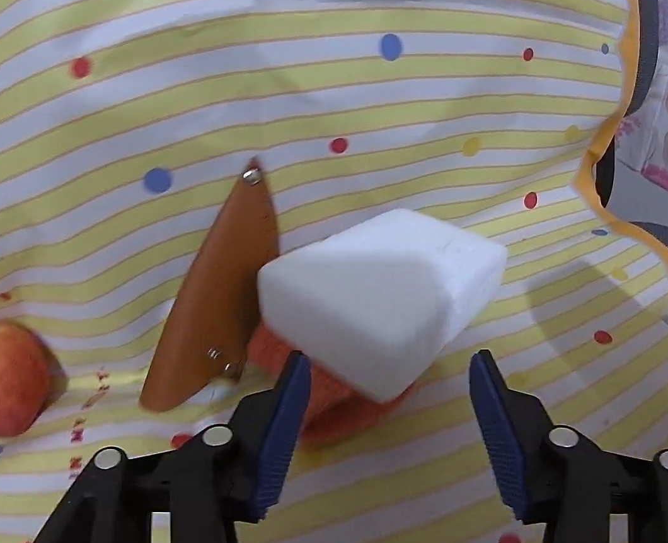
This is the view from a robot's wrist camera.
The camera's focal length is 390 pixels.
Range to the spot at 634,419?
About 14.5 centimeters.
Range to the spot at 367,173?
About 21.7 centimeters.
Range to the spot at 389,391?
About 14.4 centimeters.
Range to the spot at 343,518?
About 13.3 centimeters.
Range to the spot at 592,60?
About 20.6 centimeters.
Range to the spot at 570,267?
About 24.3 centimeters.
